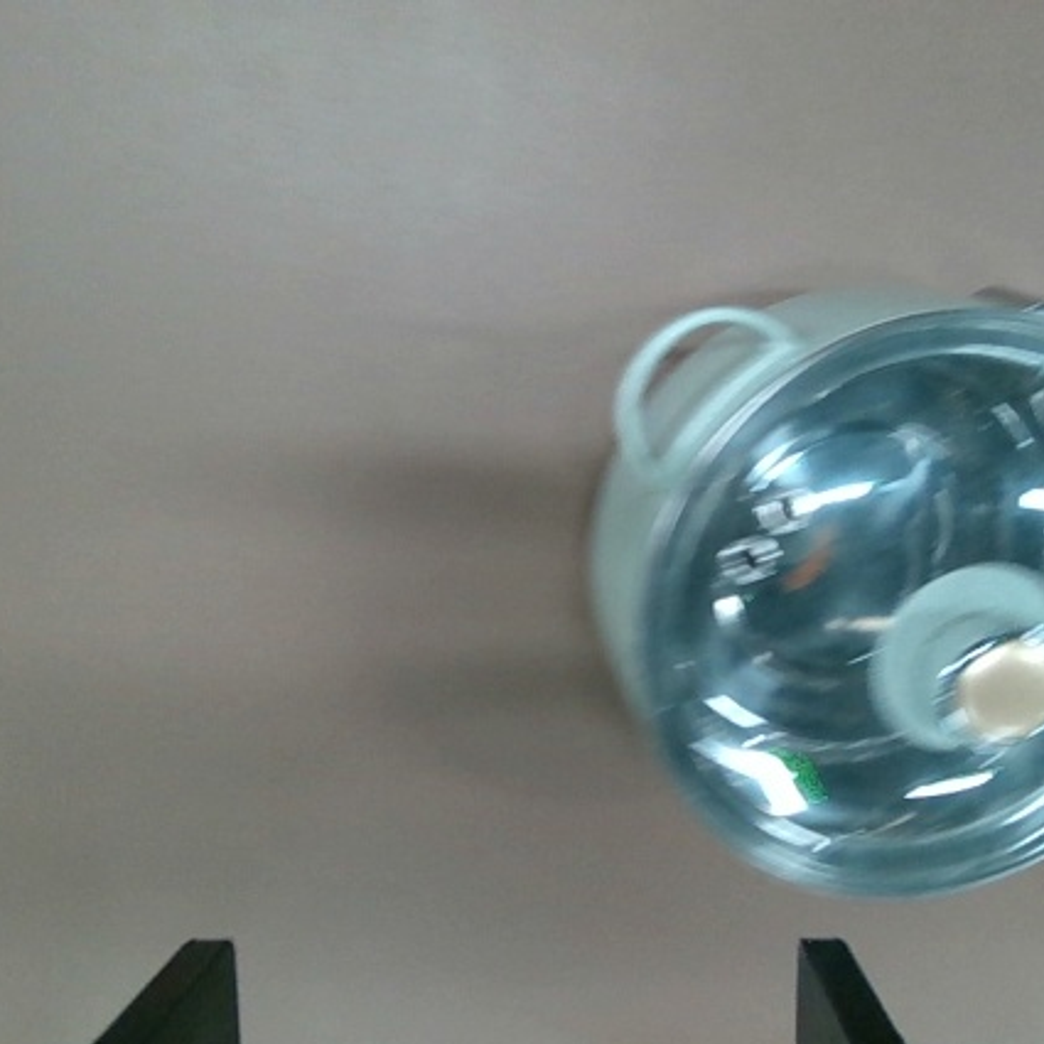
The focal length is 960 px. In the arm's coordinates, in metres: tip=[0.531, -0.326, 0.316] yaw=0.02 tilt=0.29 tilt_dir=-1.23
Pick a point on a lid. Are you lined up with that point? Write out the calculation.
Lid: pixel (897, 662)
Where the gripper would land: (493, 490)
Gap right in the picture ≈ 0.135 m
Gap up in the picture ≈ -0.023 m
Picture right, in the arm's axes = (cos(yaw), sin(yaw)) = (cos(0.02), sin(0.02)) = (1.000, 0.020)
Picture up, in the arm's axes = (-sin(yaw), cos(yaw)) = (-0.020, 1.000)
Move = gap right · picture right + gap up · picture up = 0.135 · (1.000, 0.020) + (-0.023) · (-0.020, 1.000) = (0.135, -0.020) m
New position = tip + move = (0.531, -0.326) + (0.135, -0.020) = (0.666, -0.346) m
Distance to move = √(0.135² + (-0.020)²) = 0.136 m
Lined up (within 0.02 m)? 0.136 ≥ 0.02, so no
